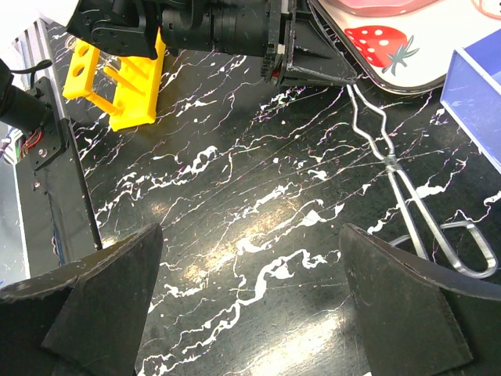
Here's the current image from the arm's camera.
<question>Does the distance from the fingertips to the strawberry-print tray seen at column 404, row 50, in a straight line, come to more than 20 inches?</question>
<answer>no</answer>
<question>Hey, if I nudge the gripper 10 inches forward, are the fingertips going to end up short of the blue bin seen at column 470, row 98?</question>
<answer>no</answer>
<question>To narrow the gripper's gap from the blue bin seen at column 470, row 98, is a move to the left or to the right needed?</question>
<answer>right</answer>
